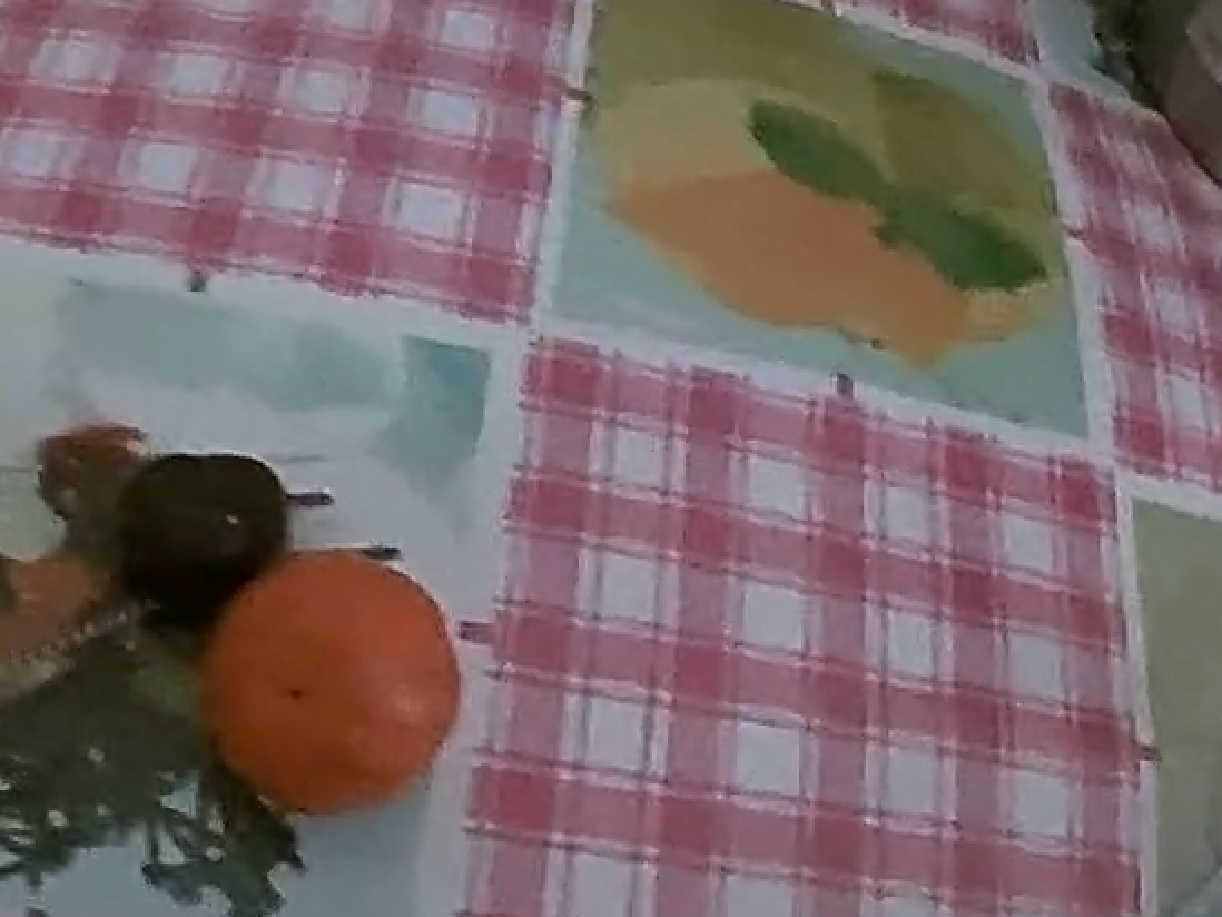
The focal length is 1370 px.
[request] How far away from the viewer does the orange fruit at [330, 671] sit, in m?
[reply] Estimated at 0.185 m.
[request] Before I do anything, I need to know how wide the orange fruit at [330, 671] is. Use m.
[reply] It measures about 0.036 m.
